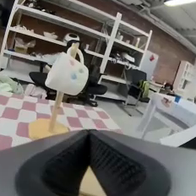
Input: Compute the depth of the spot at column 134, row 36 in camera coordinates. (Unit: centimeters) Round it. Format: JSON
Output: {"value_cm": 315}
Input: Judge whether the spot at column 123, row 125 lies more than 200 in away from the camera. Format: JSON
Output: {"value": false}
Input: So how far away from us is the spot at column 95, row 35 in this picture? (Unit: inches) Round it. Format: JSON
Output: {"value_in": 103}
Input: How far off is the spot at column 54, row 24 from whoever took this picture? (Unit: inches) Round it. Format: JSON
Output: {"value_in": 91}
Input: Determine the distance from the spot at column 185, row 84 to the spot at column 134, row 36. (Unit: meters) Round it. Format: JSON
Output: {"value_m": 3.60}
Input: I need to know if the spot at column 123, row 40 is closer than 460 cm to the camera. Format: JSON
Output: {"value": true}
